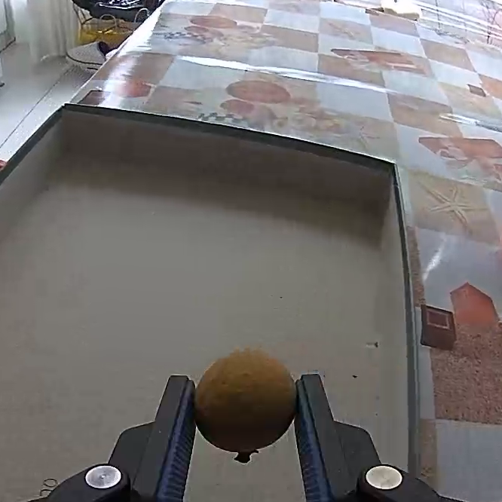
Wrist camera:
Q: Depth of the empty grey tray seen at (x=119, y=283) from the viewer?
A: 22.0 cm
Q: How wide is the tan round fruit seen at (x=244, y=402), for grasping purposes?
A: 2.7 cm
Q: Give me the range from the camera to the tan round fruit seen at (x=244, y=402).
A: 10.7 cm
